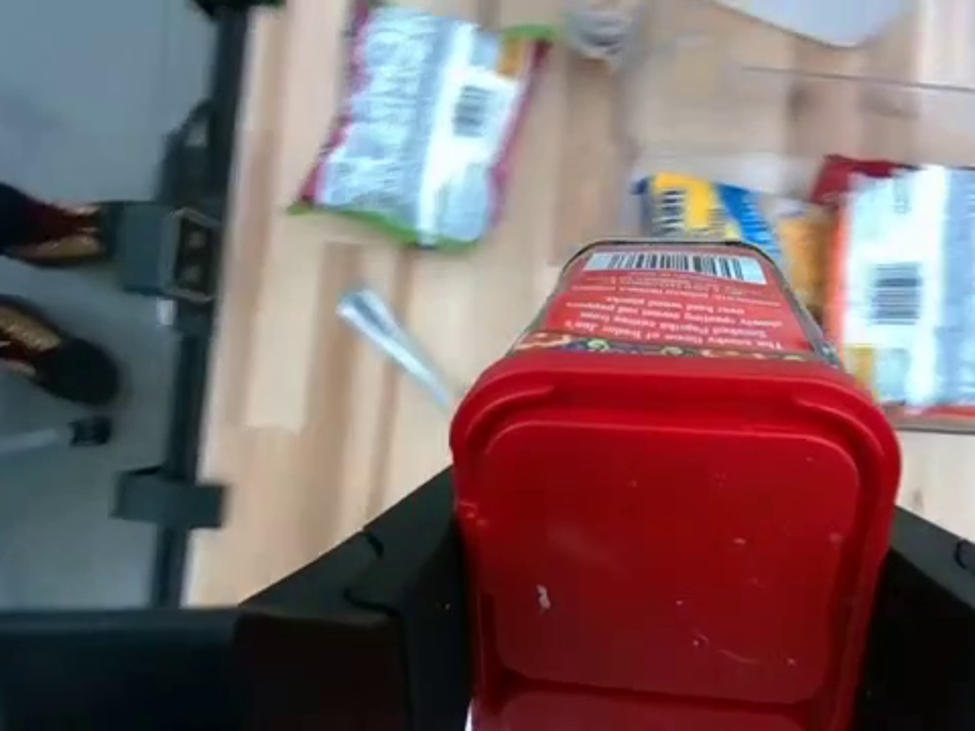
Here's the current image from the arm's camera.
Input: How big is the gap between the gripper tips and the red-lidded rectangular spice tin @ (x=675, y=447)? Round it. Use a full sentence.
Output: The separation between the fingertips and the red-lidded rectangular spice tin @ (x=675, y=447) measures 4 cm.
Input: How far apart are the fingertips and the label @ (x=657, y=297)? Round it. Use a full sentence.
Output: The label @ (x=657, y=297) sits 3 cm from the gripper's fingertips.
